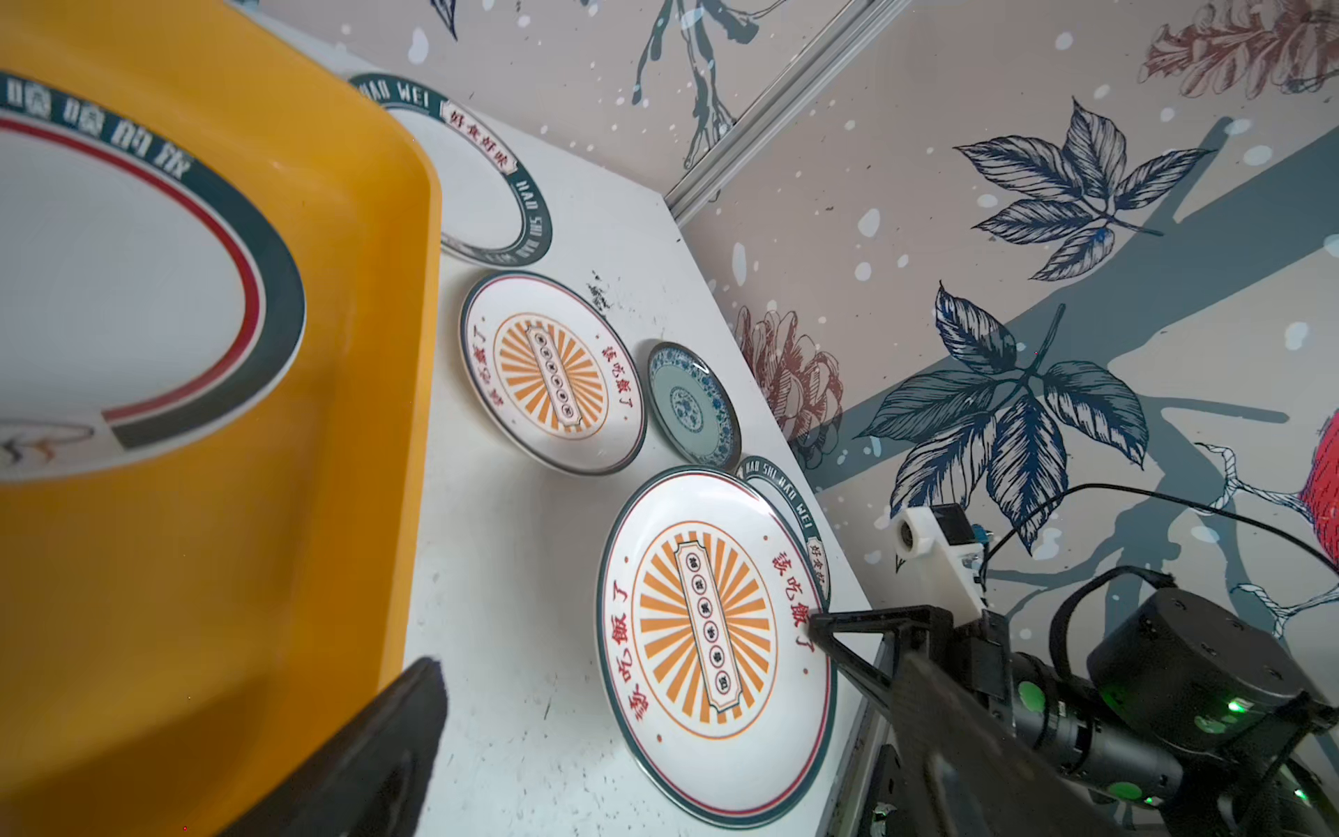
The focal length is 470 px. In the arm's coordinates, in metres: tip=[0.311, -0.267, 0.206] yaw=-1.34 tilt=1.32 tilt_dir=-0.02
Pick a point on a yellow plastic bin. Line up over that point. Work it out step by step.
Yellow plastic bin: pixel (206, 573)
Spot straight below the gripper: (335, 790)
Gap right in the image ≈ -0.077 m
Gap up in the image ≈ 0.060 m
Image right, in the arm's axes = (cos(yaw), sin(yaw)) = (cos(-1.34), sin(-1.34)) = (0.229, -0.973)
Image up, in the arm's axes = (-sin(yaw), cos(yaw)) = (0.973, 0.229)
Move = gap right × image right + gap up × image up = -0.077 × (0.229, -0.973) + 0.060 × (0.973, 0.229) = (0.041, 0.089) m
New position = tip + move = (0.311, -0.267) + (0.041, 0.089) = (0.352, -0.178) m
Distance to move = √(0.041² + 0.089²) = 0.098 m
Already lined up (within 0.02 m)? 0.098 ≥ 0.02, so no
